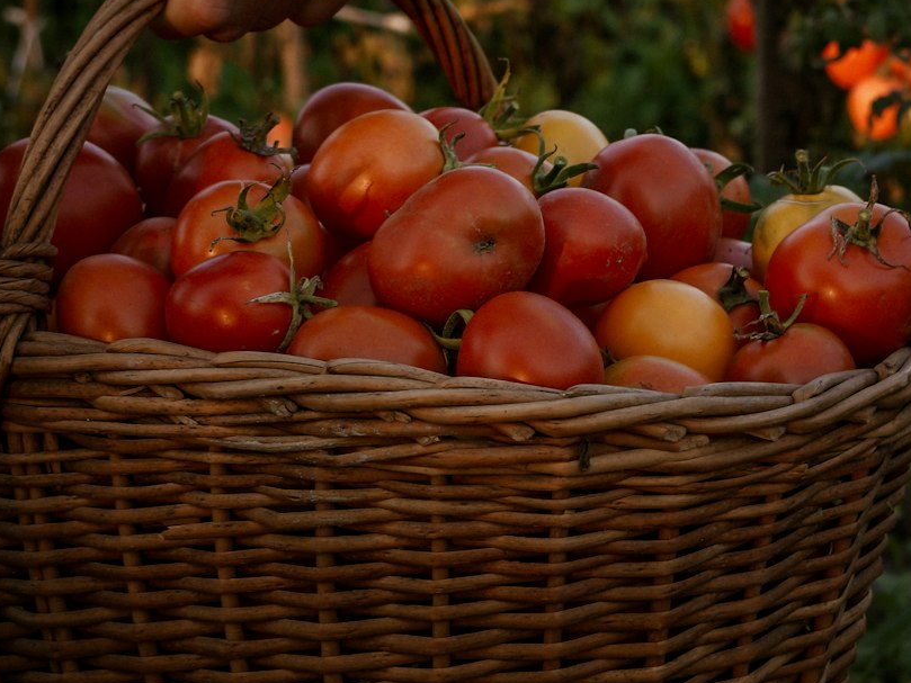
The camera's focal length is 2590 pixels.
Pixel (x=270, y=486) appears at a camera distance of 92 centimetres.
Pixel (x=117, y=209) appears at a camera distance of 108 centimetres.
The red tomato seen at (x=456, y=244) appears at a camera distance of 98 centimetres.
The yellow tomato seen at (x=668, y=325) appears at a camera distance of 101 centimetres.
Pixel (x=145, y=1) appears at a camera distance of 99 centimetres.
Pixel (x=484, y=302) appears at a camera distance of 99 centimetres.
